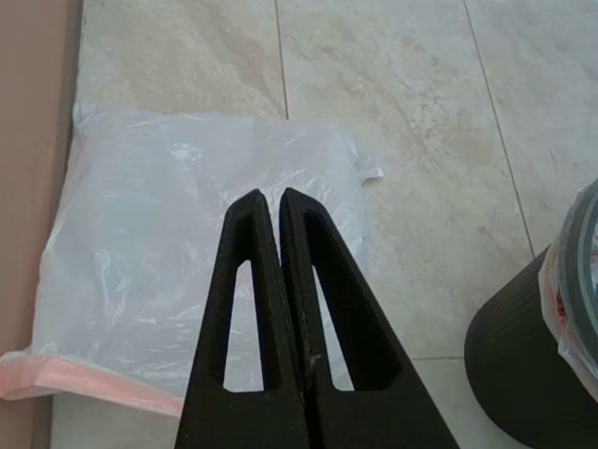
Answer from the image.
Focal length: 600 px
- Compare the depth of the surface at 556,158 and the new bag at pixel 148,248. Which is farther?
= surface at 556,158
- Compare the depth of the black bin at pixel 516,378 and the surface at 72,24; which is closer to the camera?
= black bin at pixel 516,378
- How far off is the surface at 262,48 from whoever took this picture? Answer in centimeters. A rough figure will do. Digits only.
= 93
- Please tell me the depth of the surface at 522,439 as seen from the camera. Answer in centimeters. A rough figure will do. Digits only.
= 72
